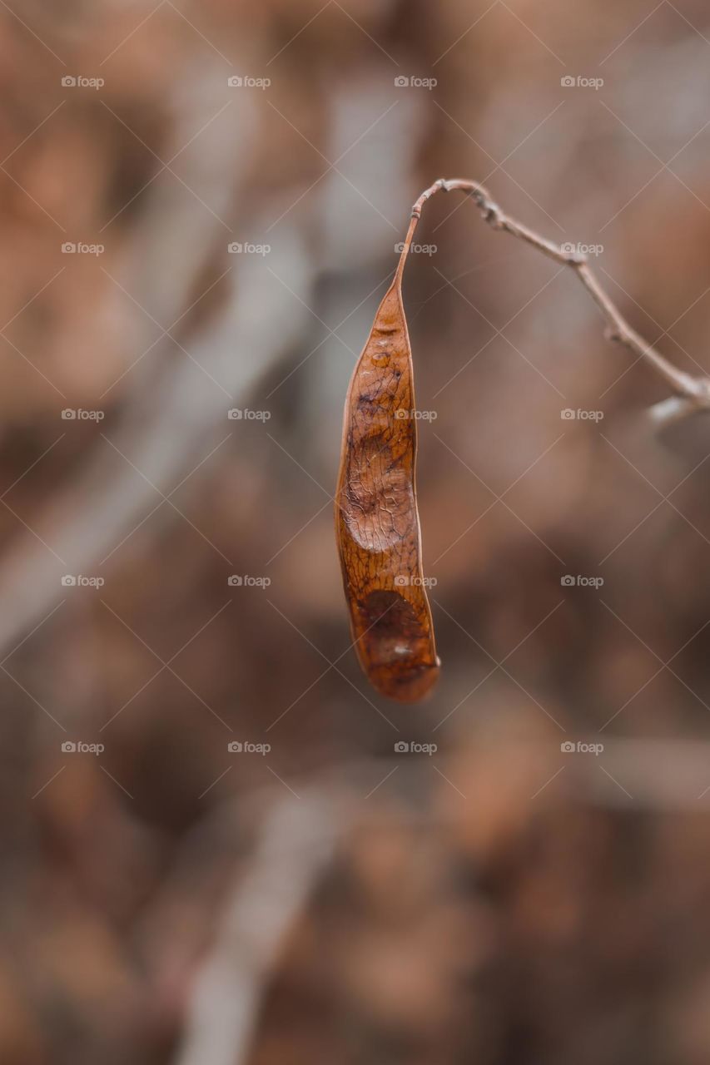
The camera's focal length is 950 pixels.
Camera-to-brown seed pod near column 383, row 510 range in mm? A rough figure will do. 140 millimetres
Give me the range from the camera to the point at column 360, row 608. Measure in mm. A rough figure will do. 145 millimetres
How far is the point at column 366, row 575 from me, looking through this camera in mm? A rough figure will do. 141 millimetres
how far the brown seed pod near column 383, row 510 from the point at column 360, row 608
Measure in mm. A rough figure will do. 16 millimetres
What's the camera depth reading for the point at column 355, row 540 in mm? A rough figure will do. 140 millimetres
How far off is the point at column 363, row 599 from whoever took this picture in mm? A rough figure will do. 144 millimetres
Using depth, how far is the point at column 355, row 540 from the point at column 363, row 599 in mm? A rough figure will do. 10 millimetres
